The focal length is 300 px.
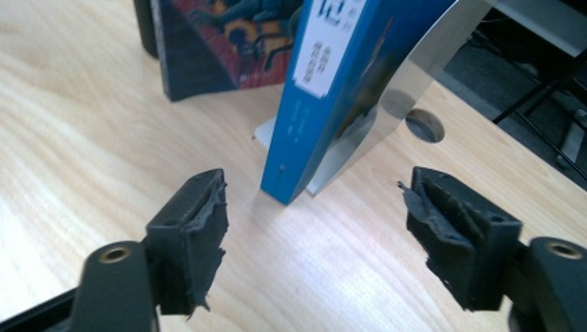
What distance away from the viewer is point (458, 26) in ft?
0.58

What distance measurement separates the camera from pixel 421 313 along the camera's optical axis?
0.23 meters

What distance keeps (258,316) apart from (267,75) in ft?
0.71

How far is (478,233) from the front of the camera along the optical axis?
69 mm

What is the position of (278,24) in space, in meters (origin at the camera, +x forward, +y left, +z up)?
(0.257, 0.012, 0.122)

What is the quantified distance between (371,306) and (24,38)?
0.39 meters

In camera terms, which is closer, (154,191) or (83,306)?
(83,306)

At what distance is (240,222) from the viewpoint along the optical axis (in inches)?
9.26

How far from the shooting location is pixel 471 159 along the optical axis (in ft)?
1.08

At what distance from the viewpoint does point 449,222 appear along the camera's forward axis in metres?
0.08

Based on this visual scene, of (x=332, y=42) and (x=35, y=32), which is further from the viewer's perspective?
(x=35, y=32)

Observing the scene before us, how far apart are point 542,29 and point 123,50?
1.85 meters

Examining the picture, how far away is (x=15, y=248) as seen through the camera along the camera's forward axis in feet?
0.63

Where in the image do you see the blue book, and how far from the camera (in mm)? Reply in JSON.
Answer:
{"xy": [332, 89], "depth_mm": 144}

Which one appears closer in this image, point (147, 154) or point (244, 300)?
point (244, 300)

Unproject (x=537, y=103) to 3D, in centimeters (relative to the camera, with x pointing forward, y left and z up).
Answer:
(141.5, -116.1, 29.9)

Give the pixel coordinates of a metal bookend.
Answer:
(407, 89)

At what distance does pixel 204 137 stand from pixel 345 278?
167 mm

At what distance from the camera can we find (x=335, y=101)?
0.15m
